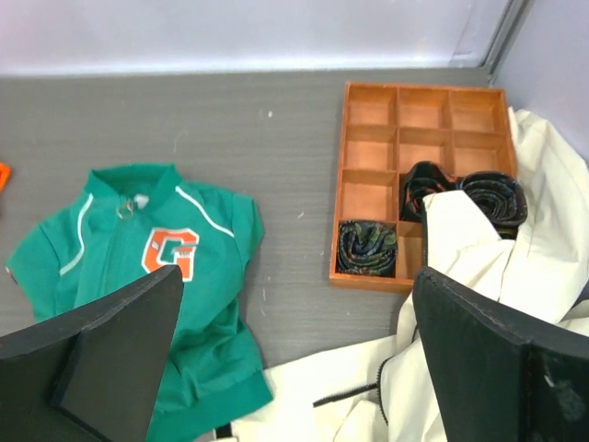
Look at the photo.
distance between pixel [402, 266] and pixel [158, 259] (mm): 332
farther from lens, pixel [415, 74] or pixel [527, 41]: pixel [415, 74]
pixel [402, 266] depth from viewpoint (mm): 565
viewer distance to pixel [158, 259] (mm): 510
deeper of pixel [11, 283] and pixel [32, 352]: pixel [11, 283]
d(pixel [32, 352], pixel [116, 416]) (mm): 37
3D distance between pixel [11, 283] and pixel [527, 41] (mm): 898
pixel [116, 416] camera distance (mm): 98
